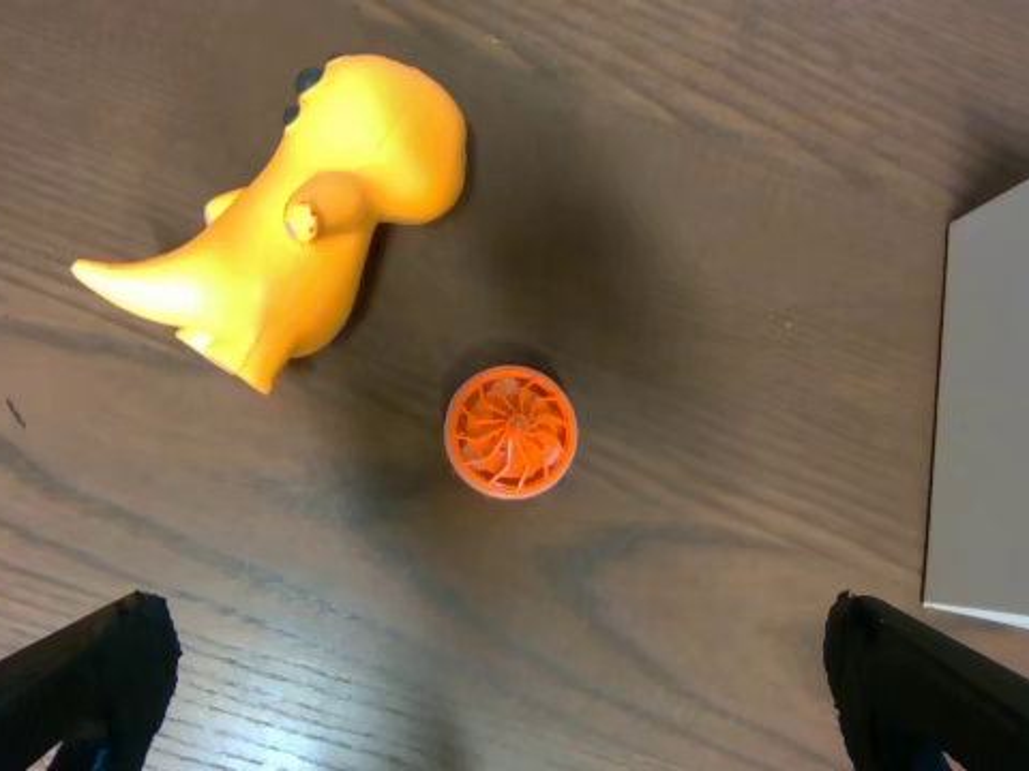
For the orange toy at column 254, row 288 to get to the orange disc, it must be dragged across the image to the right.
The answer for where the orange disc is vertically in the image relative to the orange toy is down.
